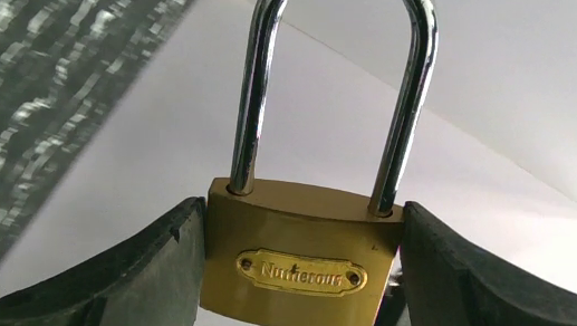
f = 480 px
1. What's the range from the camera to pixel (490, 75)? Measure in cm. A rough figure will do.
80 cm.
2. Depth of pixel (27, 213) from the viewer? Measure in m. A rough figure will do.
0.76 m.
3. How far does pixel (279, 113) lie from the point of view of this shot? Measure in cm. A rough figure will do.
94 cm.
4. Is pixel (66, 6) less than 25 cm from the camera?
No.
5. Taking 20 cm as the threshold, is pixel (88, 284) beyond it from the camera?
No.
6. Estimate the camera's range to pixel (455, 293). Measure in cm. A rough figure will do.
9 cm.
